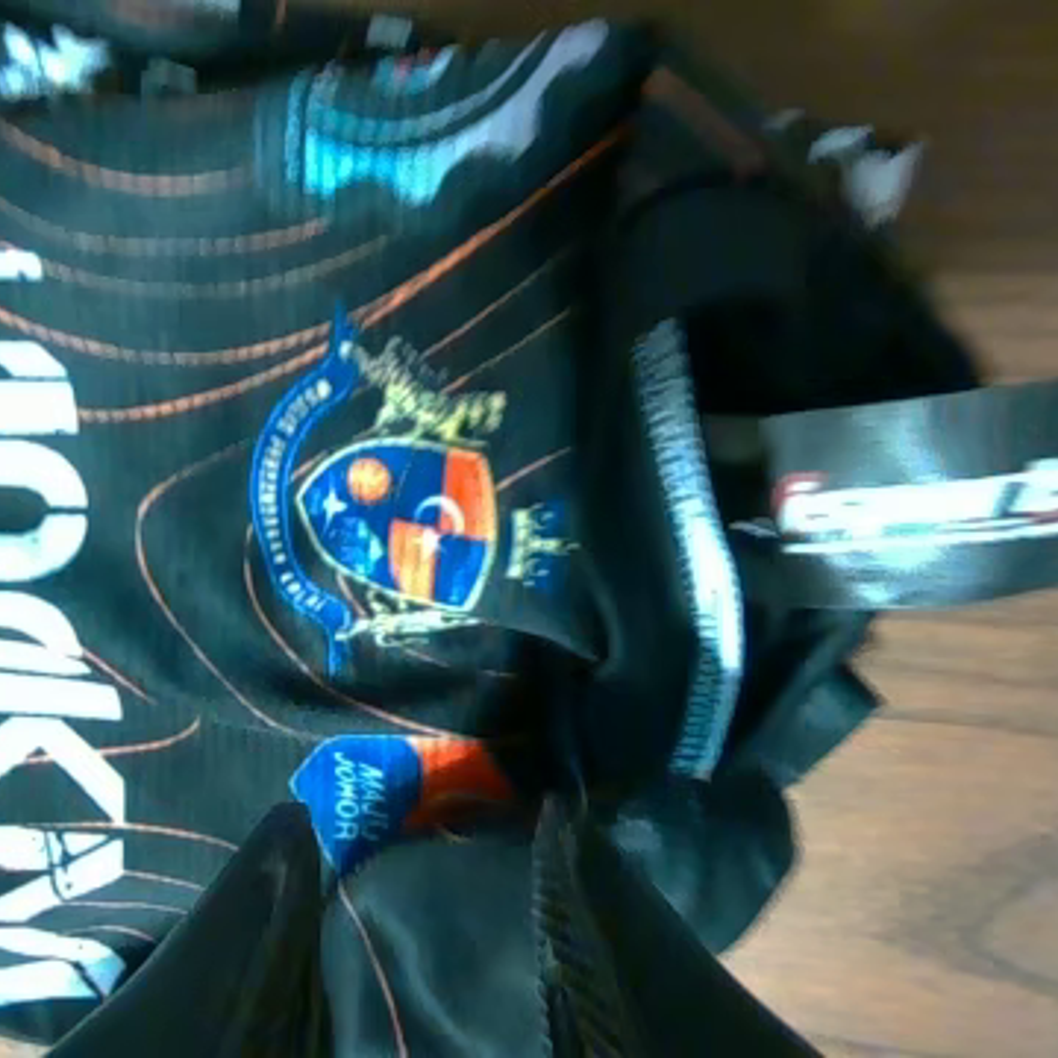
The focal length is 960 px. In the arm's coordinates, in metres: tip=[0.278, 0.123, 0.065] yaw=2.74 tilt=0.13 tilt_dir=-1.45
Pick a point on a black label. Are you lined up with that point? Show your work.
Black label: pixel (980, 495)
Spot straight below the gripper: (443, 651)
Offset right in the picture ≈ 0.060 m
Offset up in the picture ≈ 0.033 m
Picture right, in the arm's axes = (cos(yaw), sin(yaw)) = (cos(2.74), sin(2.74)) = (-0.920, 0.391)
Picture up, in the arm's axes = (-sin(yaw), cos(yaw)) = (-0.391, -0.920)
Move = offset right * picture right + offset up * picture up = 0.060 * (-0.920, 0.391) + 0.033 * (-0.391, -0.920) = (-0.068, -0.007) m
Goal = tip + move = (0.278, 0.123) + (-0.068, -0.007) = (0.210, 0.116) m
Length of the move = sqrt((-0.068)^2 + (-0.007)^2) = 0.068 m
Lined up (within 0.02 m)? 0.068 >= 0.02, so no
